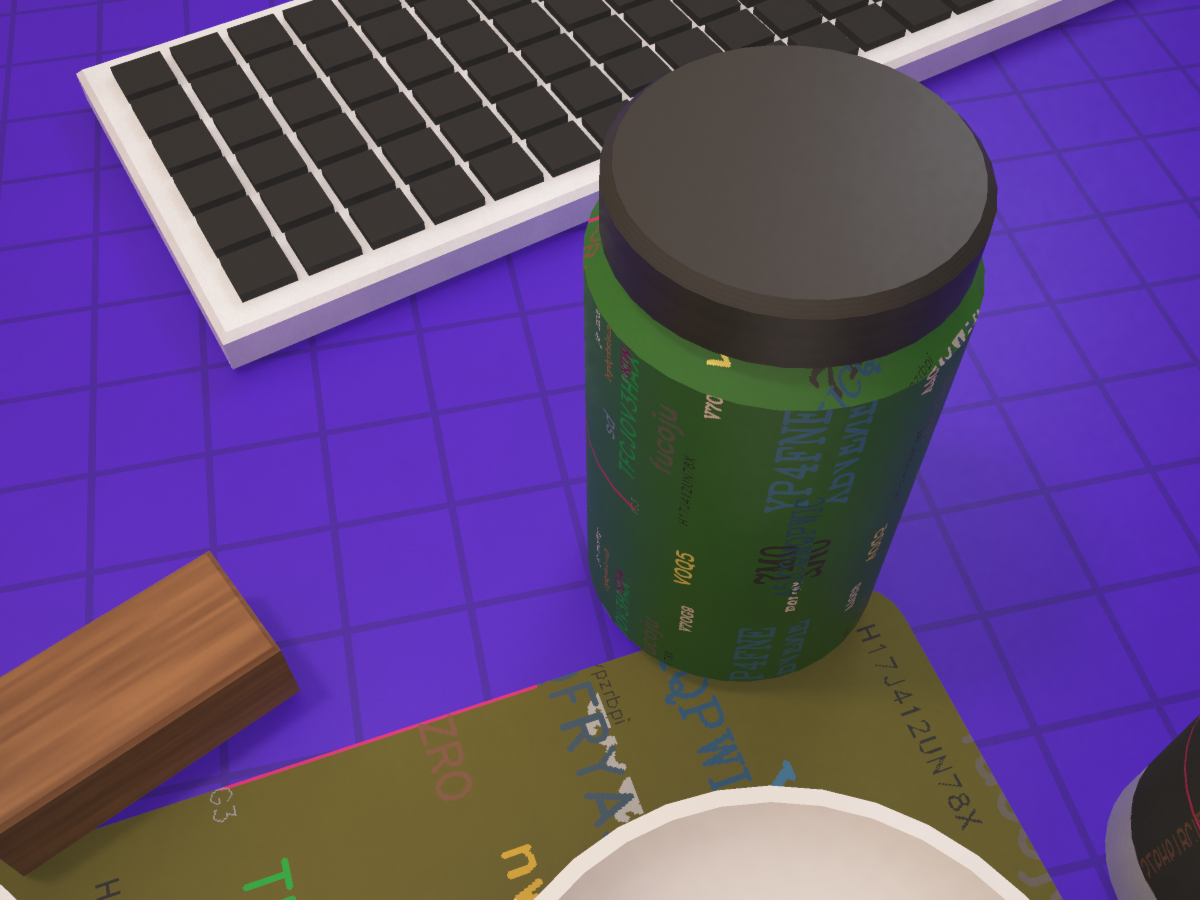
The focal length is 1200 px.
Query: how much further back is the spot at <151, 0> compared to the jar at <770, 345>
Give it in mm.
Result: 244
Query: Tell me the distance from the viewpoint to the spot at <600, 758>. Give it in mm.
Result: 262
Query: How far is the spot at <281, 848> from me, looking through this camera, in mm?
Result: 250
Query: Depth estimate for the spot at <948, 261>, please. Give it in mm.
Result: 176
